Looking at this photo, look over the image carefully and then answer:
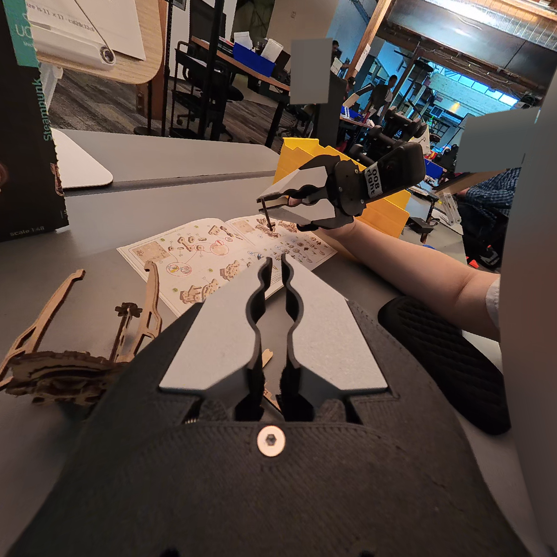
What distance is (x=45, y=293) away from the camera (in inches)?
7.25

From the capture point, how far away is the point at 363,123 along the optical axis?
4.06m

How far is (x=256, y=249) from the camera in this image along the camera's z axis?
1.089 feet

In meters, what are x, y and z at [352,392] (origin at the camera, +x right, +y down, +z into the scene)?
(0.020, 0.031, 0.063)

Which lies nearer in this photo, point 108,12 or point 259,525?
point 259,525

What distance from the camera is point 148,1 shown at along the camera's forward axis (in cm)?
24.6

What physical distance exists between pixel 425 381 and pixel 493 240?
2.18 meters

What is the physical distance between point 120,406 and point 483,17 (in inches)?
255.34

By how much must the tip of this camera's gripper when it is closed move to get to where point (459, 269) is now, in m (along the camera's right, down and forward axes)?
(0.281, 0.001, 0.209)

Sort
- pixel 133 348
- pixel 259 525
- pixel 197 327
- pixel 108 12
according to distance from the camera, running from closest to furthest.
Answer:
pixel 259 525 < pixel 197 327 < pixel 133 348 < pixel 108 12

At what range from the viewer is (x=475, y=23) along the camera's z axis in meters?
4.06

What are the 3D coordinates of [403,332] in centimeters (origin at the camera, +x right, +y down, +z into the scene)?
(16.0, 6.9, 30.1)

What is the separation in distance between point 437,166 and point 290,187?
259.2 cm

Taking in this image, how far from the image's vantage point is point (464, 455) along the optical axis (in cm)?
5.1

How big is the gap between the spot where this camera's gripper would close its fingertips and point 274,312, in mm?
124

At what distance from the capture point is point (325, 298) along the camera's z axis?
97mm

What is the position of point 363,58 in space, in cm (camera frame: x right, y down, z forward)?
(177.2, -458.6, 486.4)

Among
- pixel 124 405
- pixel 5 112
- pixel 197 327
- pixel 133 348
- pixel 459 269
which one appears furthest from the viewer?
pixel 459 269

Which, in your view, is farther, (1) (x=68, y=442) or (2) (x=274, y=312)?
(2) (x=274, y=312)

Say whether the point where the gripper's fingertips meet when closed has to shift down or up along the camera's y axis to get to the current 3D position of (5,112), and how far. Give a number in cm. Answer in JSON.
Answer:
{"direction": "up", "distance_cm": 9.5}

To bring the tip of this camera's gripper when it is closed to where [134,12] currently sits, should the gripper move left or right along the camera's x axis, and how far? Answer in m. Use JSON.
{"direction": "left", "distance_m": 0.145}

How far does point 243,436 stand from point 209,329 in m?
0.04

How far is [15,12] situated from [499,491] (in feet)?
1.66

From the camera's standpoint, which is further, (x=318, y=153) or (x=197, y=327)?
(x=318, y=153)

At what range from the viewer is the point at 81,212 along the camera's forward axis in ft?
0.84

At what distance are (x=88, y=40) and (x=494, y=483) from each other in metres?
0.54

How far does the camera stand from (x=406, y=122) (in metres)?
0.93
